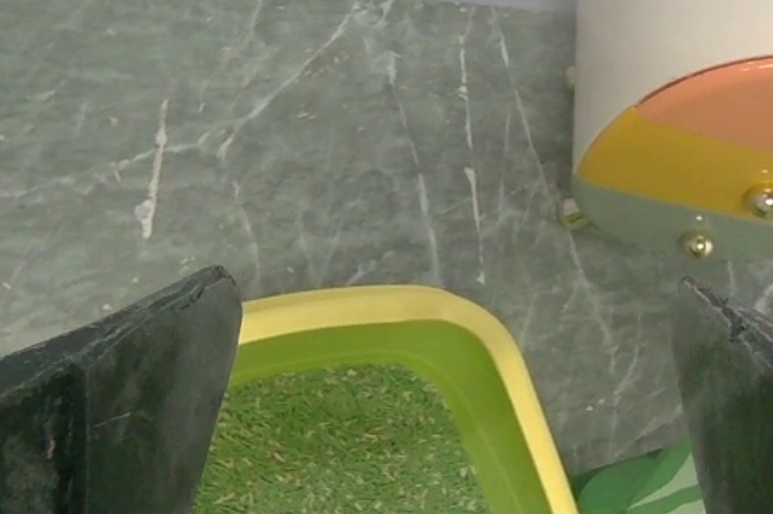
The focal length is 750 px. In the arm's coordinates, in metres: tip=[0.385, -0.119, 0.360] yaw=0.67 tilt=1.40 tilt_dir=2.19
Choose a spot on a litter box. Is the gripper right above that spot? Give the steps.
Litter box: at (406, 326)
Spot straight below the gripper: (308, 487)
Error right in the image ~ 0.029 m
Error up in the image ~ 0.061 m
Image right, in the arm's axes = (cos(yaw), sin(yaw)) = (cos(0.67), sin(0.67)) = (0.784, 0.621)
Image up, in the arm's axes = (-sin(yaw), cos(yaw)) = (-0.621, 0.784)
Move = error right * image right + error up * image up = 0.029 * (0.784, 0.621) + 0.061 * (-0.621, 0.784) = (-0.015, 0.066) m
New position = tip + move = (0.385, -0.119) + (-0.015, 0.066) = (0.370, -0.053) m
Length of the move = sqrt((-0.015)**2 + 0.066**2) = 0.068 m
Lined up (within 0.02 m)? 0.068 >= 0.02, so no
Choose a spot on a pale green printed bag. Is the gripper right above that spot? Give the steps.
Pale green printed bag: at (639, 499)
Spot straight below the gripper: (308, 487)
Error right in the image ~ 0.172 m
Error up in the image ~ -0.007 m
Image right, in the arm's axes = (cos(yaw), sin(yaw)) = (cos(0.67), sin(0.67)) = (0.784, 0.621)
Image up, in the arm's axes = (-sin(yaw), cos(yaw)) = (-0.621, 0.784)
Move = error right * image right + error up * image up = 0.172 * (0.784, 0.621) + (-0.007) * (-0.621, 0.784) = (0.139, 0.101) m
New position = tip + move = (0.385, -0.119) + (0.139, 0.101) = (0.524, -0.018) m
Length of the move = sqrt(0.139**2 + 0.101**2) = 0.172 m
Lined up (within 0.02 m)? 0.172 >= 0.02, so no
